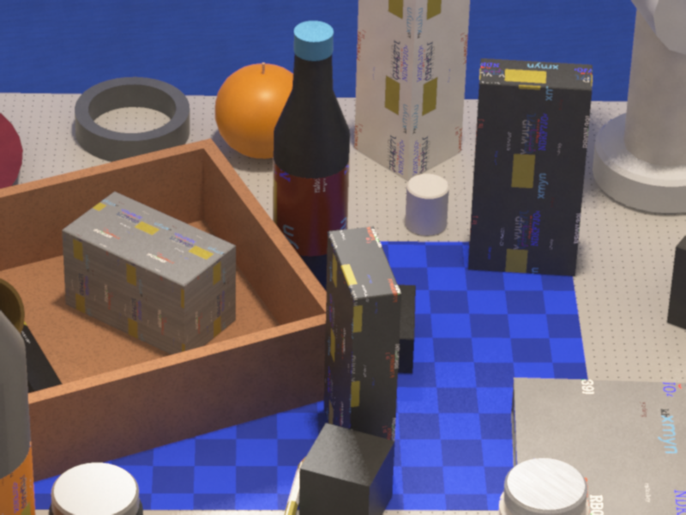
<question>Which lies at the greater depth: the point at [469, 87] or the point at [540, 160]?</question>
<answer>point at [469, 87]</answer>
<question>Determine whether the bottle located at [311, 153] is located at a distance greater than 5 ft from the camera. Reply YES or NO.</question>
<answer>YES</answer>
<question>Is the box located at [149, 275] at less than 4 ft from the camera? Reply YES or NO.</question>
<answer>NO</answer>
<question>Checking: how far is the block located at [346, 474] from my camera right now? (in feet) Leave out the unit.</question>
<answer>6.4</answer>
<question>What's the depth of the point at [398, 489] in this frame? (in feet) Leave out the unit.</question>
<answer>6.6</answer>
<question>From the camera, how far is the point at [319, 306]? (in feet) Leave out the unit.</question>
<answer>6.8</answer>
